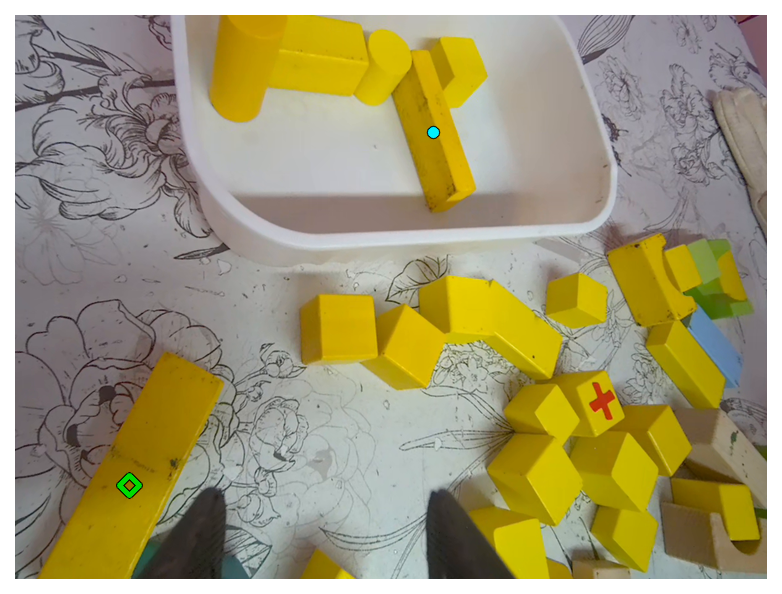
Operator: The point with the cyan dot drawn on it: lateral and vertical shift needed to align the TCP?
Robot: Right 6.4cm, then up 4.7cm
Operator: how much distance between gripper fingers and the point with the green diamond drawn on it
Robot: 10.8cm
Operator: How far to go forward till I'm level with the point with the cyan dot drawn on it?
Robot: 20.4cm
